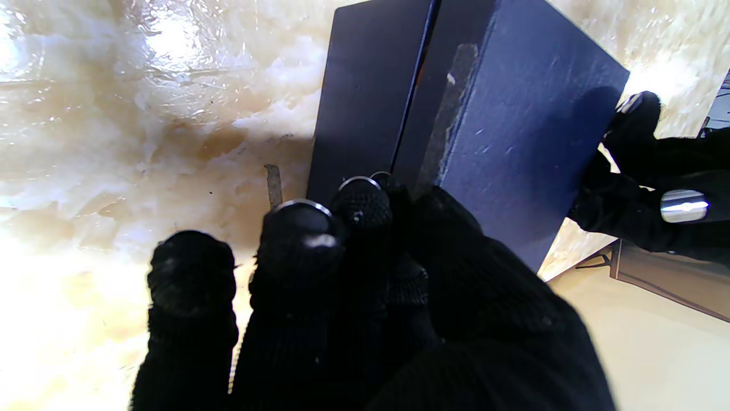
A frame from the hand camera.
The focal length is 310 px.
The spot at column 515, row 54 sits 10.6 centimeters from the camera.
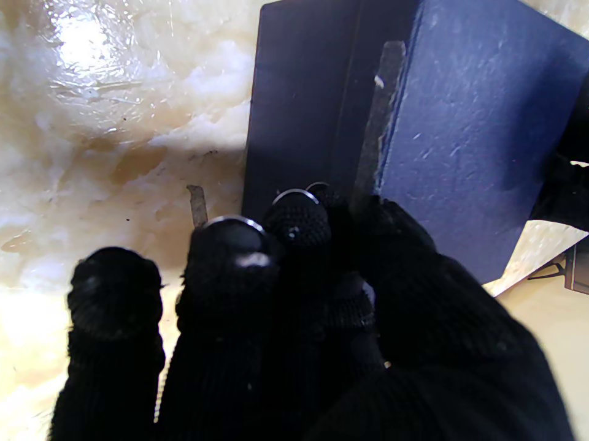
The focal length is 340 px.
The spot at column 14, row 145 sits 13.3 centimeters from the camera.
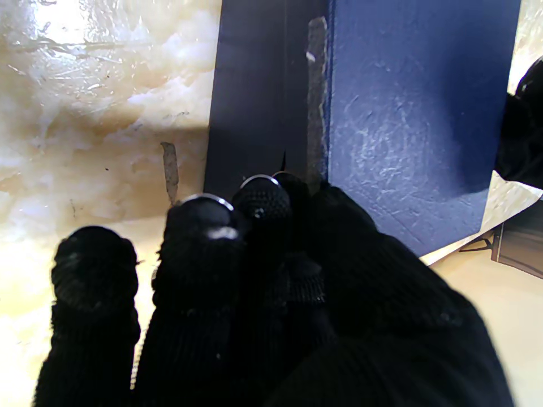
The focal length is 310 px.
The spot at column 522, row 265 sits 54.8 centimeters from the camera.
